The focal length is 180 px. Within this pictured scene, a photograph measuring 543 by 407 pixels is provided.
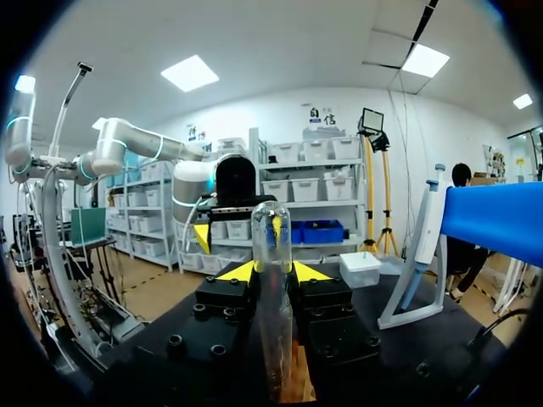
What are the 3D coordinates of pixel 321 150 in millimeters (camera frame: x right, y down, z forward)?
(491, -505, 1794)

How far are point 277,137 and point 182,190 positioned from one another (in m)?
2.17

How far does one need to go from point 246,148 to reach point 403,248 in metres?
2.57

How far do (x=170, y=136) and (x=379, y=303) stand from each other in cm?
362.3

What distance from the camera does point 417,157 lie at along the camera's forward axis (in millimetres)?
1954

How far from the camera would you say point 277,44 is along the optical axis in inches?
55.49

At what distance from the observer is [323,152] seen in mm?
1794

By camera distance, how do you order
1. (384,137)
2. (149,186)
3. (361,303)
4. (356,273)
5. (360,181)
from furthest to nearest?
(149,186) → (360,181) → (384,137) → (356,273) → (361,303)

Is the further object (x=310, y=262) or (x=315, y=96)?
(x=315, y=96)

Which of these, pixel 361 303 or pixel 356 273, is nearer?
pixel 361 303

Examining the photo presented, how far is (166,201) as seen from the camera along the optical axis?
2271 mm

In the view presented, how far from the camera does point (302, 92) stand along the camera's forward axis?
231.4 centimetres

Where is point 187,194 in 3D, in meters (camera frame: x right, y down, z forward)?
(-0.212, -0.010, 0.400)

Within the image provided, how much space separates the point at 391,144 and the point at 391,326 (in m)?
2.51

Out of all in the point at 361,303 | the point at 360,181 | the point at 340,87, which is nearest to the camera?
the point at 361,303

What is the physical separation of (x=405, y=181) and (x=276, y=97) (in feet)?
7.37

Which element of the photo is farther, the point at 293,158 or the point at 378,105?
the point at 378,105

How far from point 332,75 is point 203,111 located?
2.16 metres

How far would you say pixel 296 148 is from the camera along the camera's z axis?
74.67 inches

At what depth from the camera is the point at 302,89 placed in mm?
2315

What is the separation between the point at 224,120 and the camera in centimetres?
256.6

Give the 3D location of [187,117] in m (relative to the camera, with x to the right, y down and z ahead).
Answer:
(-1.599, -1.473, 2.737)

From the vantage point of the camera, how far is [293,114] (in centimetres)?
234.2
